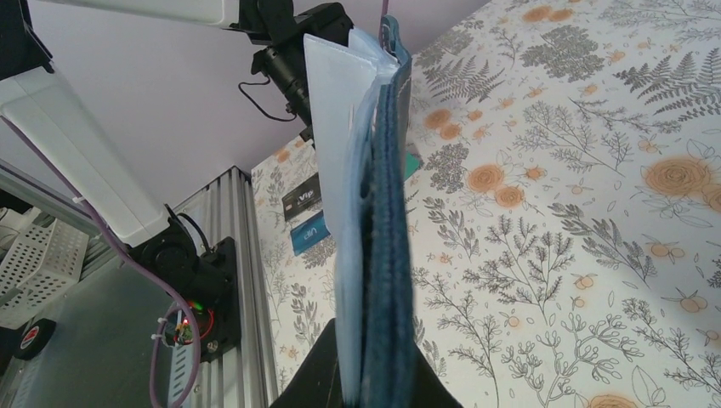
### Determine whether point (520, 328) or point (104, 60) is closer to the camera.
point (520, 328)

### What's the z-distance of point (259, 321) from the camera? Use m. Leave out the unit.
0.469

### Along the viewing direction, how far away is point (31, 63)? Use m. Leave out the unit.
0.310

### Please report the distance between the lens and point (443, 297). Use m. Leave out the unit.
0.366

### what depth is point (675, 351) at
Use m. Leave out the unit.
0.255

